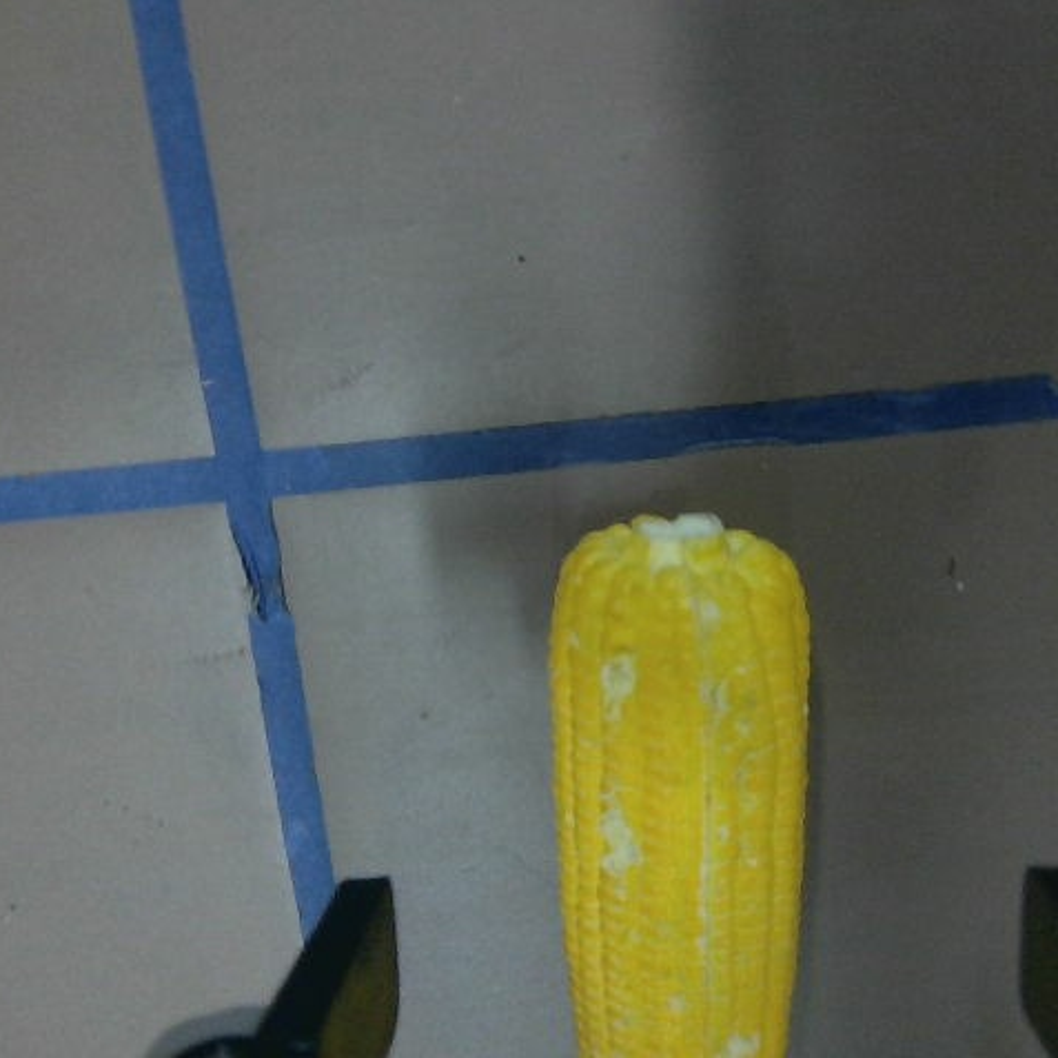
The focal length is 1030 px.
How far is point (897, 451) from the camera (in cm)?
22.2
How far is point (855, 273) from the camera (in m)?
0.21
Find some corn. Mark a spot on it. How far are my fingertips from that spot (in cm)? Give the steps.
Where the fingertips would meet: at (700, 898), depth ≈ 16.0 cm
Corn: at (682, 659), depth ≈ 18.3 cm
Ahead = object depth - fingertip depth = 18.3 - 16.0 = 2.3 cm
Right of the fingertips ≈ -0.1 cm
Down from the fingertips ≈ -3.4 cm
Straight-line distance = √(ahead² + right² + down²) = √(2.3² + (-0.1)² + (-3.4)²) = 4.1 cm
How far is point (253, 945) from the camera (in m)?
0.24
